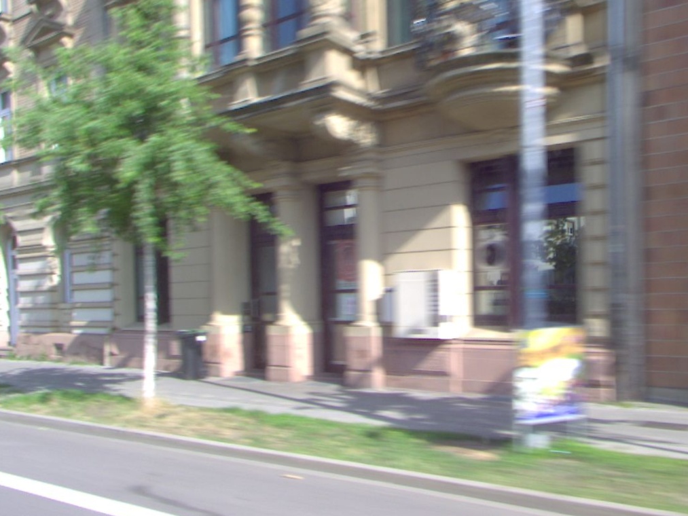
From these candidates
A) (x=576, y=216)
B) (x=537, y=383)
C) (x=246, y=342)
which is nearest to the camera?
(x=537, y=383)

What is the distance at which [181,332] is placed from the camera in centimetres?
1323

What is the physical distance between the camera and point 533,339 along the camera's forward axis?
6.12 meters

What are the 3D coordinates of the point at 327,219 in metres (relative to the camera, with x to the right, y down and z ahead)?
(-0.28, -0.69, 12.70)

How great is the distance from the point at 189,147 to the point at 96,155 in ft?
4.58

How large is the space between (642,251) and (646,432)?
8.95ft

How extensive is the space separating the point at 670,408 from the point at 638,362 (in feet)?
2.30

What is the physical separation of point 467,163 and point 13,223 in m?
14.7

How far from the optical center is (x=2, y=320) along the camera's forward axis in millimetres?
20861

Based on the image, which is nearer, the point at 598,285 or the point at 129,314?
the point at 598,285

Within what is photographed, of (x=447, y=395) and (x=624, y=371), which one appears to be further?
(x=447, y=395)

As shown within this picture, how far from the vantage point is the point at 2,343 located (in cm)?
2076

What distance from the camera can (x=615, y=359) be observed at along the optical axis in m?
8.51

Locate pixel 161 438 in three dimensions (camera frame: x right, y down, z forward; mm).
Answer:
(-2181, 2107, 8258)

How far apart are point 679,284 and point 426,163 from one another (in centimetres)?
428

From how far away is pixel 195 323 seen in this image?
14.4 metres

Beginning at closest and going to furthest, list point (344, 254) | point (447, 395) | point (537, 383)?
point (537, 383) < point (447, 395) < point (344, 254)

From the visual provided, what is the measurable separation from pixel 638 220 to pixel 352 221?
17.5 feet

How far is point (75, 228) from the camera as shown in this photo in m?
9.97

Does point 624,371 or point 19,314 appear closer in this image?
point 624,371

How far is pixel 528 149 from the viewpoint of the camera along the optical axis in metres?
6.55

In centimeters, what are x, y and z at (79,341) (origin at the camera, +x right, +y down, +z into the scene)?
(-656, 206, 1759)

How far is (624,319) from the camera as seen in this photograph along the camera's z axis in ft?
27.9
